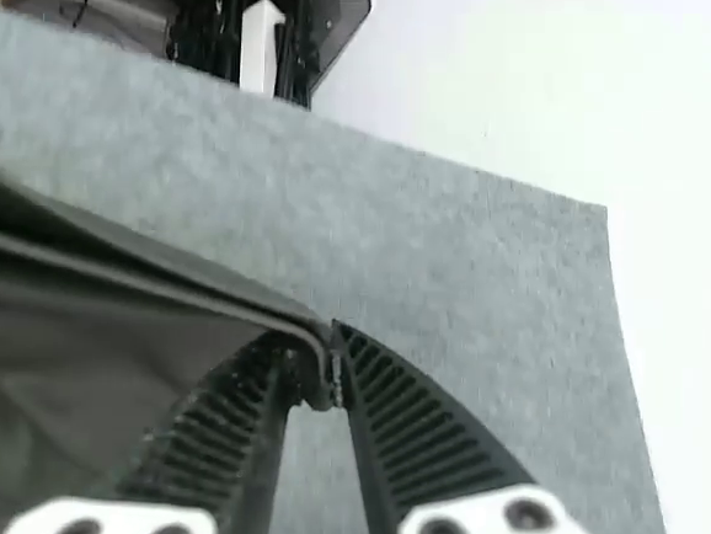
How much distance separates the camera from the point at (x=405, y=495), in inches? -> Its depth is about 3 inches.
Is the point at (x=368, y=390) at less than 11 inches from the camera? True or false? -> True
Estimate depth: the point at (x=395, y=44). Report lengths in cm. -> 69 centimetres, roughly.
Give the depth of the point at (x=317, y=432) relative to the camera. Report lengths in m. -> About 0.29 metres from the camera.
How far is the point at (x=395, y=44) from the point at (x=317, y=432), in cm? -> I get 55 centimetres.
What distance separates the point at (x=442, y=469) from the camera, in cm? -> 9 centimetres or so.
